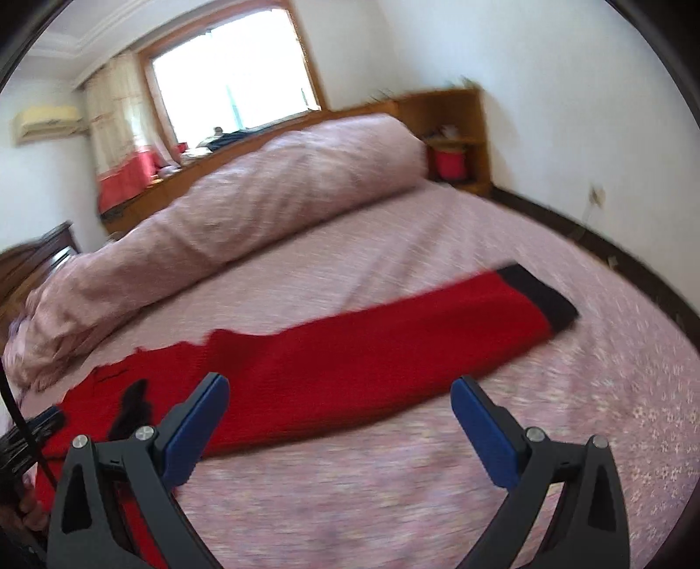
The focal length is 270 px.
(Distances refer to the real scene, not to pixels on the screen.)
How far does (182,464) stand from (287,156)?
593 millimetres

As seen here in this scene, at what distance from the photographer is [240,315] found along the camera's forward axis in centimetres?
35.9

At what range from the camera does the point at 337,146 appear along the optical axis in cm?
52.3

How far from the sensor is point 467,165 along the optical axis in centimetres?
157.7

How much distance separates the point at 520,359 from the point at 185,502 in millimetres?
311

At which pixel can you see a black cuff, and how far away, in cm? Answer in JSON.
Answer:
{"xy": [538, 298], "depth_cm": 20.7}

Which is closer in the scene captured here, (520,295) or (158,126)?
(520,295)

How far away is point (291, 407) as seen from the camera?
0.664 ft

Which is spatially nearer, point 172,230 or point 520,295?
point 520,295

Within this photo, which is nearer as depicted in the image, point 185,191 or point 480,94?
point 480,94

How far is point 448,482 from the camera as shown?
0.133 m

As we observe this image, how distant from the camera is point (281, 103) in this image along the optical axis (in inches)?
79.17

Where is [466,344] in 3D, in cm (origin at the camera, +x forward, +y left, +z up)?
(20.2, -10.6, -3.7)

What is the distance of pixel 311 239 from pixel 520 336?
1.263 ft

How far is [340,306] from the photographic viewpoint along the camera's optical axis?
308 millimetres

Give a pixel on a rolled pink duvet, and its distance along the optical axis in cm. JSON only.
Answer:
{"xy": [245, 205], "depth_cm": 46.7}

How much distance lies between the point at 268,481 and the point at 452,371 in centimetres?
16.4

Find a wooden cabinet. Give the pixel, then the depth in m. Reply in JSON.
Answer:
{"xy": [455, 135], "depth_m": 1.470}

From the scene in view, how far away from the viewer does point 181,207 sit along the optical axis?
455mm

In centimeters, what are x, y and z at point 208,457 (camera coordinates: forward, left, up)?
(18.9, 11.7, -14.1)
